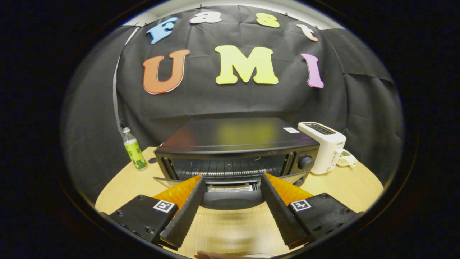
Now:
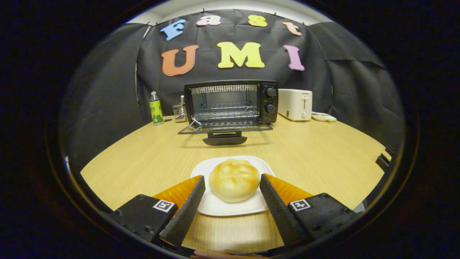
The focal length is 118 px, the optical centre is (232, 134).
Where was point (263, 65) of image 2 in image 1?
[276, 81]
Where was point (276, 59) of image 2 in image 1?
[293, 72]
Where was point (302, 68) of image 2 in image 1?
[322, 85]
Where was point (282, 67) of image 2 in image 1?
[299, 84]
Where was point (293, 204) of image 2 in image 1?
on the gripper
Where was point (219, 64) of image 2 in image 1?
[217, 79]
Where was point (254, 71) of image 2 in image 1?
[265, 89]
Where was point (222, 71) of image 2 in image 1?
[221, 88]
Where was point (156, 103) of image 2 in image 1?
[132, 146]
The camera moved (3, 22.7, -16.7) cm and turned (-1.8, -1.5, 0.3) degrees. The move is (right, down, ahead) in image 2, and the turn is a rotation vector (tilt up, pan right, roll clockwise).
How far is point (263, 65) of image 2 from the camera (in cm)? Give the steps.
In image 1: (276, 81)
Lens distortion: too large to triangulate
Depth by eye ≈ 69.9 cm
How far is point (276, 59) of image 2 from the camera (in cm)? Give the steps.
In image 1: (293, 72)
Lens distortion: too large to triangulate
Depth by eye ≈ 67.8 cm
